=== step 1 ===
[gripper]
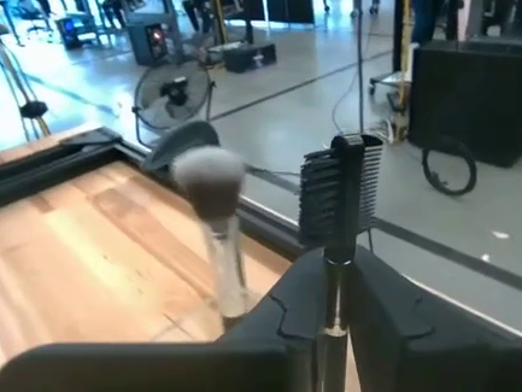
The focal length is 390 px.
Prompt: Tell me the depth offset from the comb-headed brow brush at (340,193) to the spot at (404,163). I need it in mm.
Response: 1939

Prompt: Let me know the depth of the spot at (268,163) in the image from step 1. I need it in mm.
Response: 2240

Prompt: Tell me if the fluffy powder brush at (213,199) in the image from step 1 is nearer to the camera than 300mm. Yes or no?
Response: yes

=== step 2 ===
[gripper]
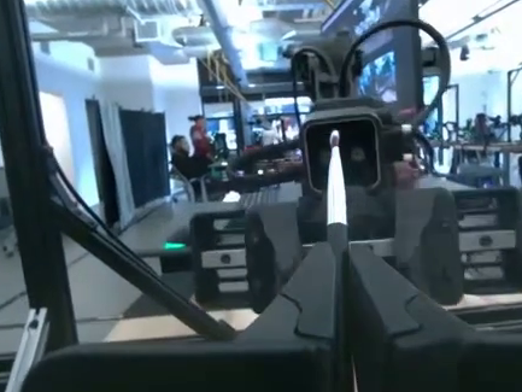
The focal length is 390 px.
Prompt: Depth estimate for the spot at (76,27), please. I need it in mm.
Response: 4706

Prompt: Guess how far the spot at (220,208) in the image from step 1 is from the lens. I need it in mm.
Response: 147

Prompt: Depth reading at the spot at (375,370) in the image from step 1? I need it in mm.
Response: 77

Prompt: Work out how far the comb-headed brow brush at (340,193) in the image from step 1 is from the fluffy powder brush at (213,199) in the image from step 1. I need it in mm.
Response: 64

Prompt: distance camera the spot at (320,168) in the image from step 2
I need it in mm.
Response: 229

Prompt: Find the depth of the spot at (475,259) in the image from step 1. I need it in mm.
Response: 1369

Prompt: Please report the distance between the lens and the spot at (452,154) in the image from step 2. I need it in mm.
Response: 4666

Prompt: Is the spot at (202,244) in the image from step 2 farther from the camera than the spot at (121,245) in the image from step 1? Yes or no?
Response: no

